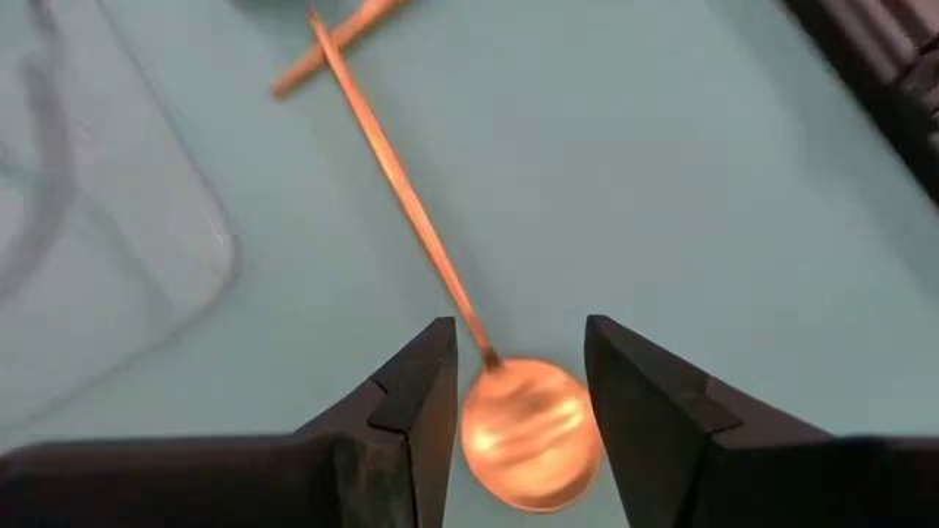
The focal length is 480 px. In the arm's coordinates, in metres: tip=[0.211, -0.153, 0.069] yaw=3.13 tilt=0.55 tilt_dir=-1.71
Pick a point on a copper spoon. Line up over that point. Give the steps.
Copper spoon: pixel (527, 431)
Where the gripper would land: (479, 346)
Gap right in the image ≈ 0.017 m
Gap up in the image ≈ -0.031 m
Image right, in the arm's axes = (cos(yaw), sin(yaw)) = (cos(3.13), sin(3.13)) = (-1.000, 0.012)
Image up, in the arm's axes = (-sin(yaw), cos(yaw)) = (-0.012, -1.000)
Move = gap right * image right + gap up * image up = 0.017 * (-1.000, 0.012) + (-0.031) * (-0.012, -1.000) = (-0.017, 0.031) m
New position = tip + move = (0.211, -0.153) + (-0.017, 0.031) = (0.194, -0.122) m
Length of the move = sqrt((-0.017)^2 + 0.031^2) = 0.035 m
Lined up already (within 0.02 m)? 0.035 >= 0.02, so no
